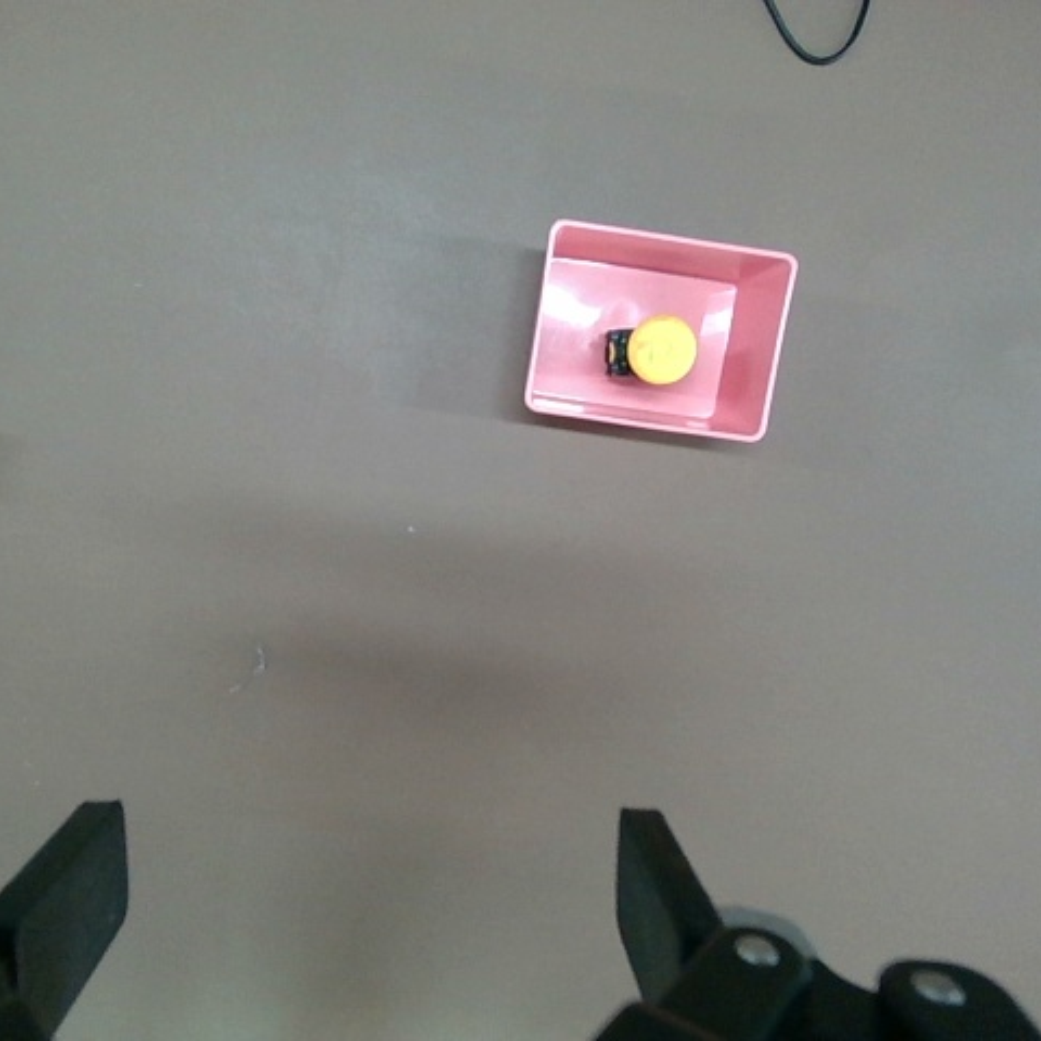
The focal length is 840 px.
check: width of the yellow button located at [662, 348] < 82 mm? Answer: Yes.
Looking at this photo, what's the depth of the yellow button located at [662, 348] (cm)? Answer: It's roughly 45.5 cm from the lens.
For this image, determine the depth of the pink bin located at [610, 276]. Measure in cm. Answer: I'd estimate 54.6 cm.
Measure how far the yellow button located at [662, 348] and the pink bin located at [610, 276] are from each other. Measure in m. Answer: Around 0.113 m.
